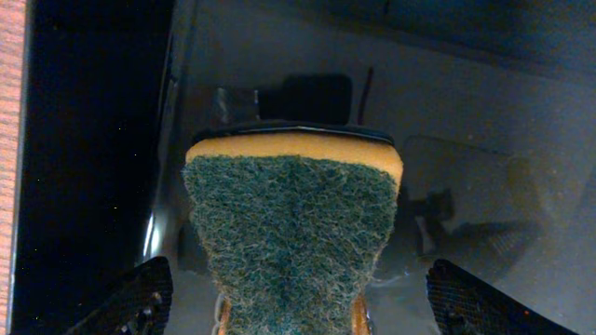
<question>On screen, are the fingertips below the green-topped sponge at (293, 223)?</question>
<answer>Yes.</answer>
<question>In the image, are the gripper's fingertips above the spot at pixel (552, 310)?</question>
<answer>Yes.</answer>
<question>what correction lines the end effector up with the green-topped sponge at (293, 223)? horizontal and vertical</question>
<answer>0.0 inches left, 1.0 inches up.</answer>
